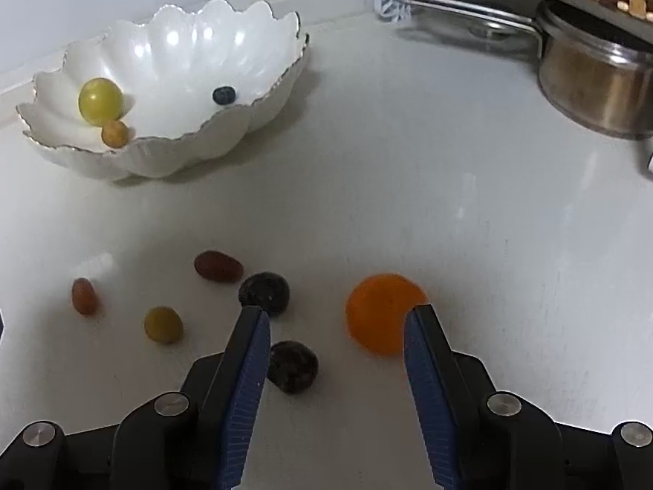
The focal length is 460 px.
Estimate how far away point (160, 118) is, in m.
0.415
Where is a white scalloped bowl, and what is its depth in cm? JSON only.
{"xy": [166, 64], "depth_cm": 47.8}
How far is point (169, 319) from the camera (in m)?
0.244
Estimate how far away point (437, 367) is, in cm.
8.9
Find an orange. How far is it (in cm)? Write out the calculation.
Position in the image: (381, 302)
Edges: (363, 346), (400, 275)
Apparent size = sqrt((400 - 363)^2 + (346 - 275)^2) = 80 px
True size ≈ 4.2 cm
Distance = focal length * true size / apparent size = 460 * 4.2 / 80 = 24.1 cm
